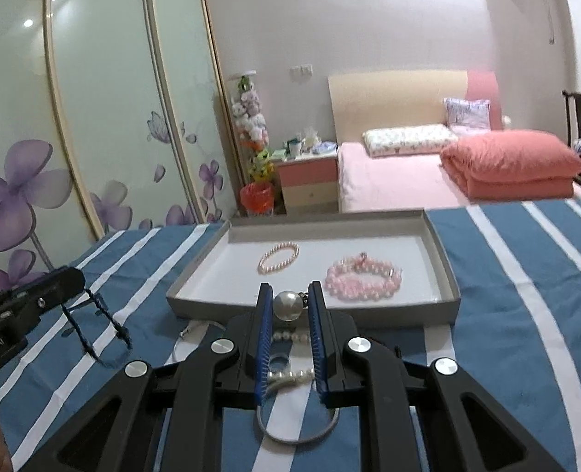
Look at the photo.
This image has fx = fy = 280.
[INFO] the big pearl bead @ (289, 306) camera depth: 0.120 m
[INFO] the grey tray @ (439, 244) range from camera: 0.317 m
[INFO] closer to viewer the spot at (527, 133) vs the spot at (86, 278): the spot at (86, 278)
